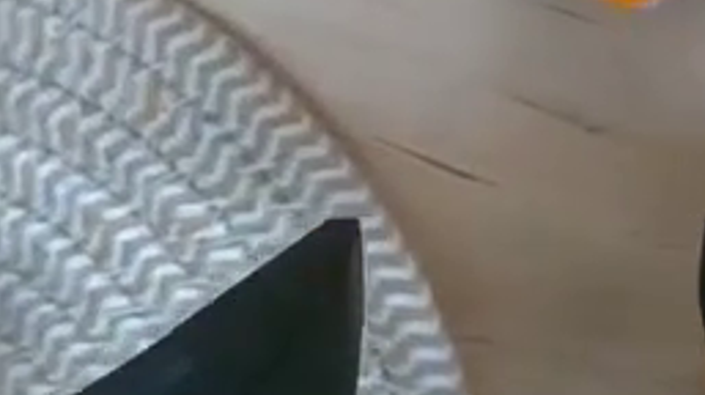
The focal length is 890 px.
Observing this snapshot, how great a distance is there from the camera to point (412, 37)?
0.421 feet

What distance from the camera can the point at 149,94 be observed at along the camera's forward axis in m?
0.135

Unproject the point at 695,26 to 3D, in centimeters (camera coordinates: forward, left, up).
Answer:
(11.6, -4.7, 2.3)

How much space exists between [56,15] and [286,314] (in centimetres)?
8.1

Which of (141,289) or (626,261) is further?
(141,289)

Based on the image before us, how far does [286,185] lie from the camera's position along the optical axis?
132 mm

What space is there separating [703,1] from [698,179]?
0.025 m

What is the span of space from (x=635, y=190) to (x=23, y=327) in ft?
0.325

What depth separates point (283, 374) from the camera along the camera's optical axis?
0.074 metres

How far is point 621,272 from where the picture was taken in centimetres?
12.4

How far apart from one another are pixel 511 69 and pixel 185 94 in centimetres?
4.8

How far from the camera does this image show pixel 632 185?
0.122m

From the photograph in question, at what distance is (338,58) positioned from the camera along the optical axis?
0.133 metres

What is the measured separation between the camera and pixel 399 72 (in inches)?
5.11

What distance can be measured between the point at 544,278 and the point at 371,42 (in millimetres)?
43

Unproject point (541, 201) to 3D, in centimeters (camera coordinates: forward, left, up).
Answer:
(12.6, -2.7, -0.1)

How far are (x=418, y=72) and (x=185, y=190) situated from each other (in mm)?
39

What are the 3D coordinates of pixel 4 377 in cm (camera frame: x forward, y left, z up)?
(15.2, 5.5, -2.8)

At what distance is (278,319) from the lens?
0.257ft
